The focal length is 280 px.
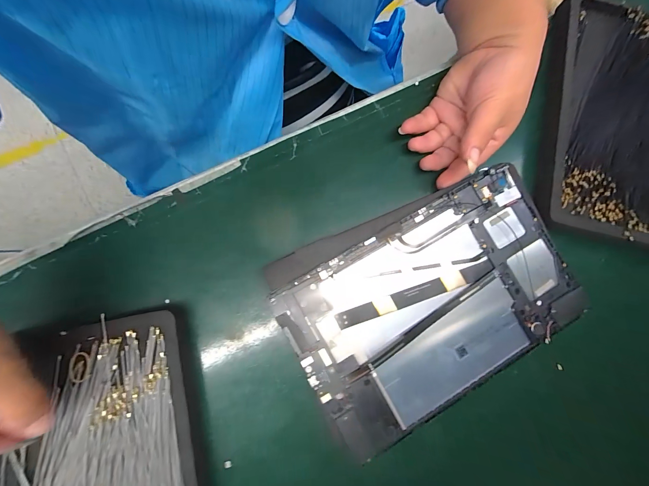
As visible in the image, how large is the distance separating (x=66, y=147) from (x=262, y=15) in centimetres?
117.8

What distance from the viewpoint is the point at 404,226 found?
240 millimetres

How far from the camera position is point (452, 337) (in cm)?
23.5

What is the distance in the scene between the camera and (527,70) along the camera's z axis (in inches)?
8.99

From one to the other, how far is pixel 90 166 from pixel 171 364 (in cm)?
108.8

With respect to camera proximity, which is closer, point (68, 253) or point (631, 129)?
point (68, 253)

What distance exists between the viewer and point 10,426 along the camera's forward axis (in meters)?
0.168

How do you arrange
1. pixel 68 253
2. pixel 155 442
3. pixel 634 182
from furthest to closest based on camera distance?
pixel 634 182
pixel 68 253
pixel 155 442

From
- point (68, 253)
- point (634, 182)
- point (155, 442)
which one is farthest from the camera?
point (634, 182)

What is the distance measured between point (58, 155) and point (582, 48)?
4.421 ft

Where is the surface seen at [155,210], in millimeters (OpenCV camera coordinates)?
(-152, -30, 254)

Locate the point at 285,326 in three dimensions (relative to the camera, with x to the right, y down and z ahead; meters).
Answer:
(-0.031, 0.066, 0.224)

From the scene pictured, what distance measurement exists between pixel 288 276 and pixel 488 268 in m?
0.172

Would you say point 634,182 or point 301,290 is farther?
point 634,182

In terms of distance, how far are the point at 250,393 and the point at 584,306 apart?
302 millimetres

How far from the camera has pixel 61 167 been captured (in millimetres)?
951

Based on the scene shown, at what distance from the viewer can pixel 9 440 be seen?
17.1 centimetres

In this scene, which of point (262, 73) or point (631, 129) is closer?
point (262, 73)

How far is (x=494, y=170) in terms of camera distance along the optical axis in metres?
0.252

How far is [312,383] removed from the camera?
219mm

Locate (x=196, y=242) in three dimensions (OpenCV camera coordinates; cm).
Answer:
(-11.6, 0.0, 25.5)

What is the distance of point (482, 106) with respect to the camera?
0.228 metres

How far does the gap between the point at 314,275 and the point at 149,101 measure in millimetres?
181
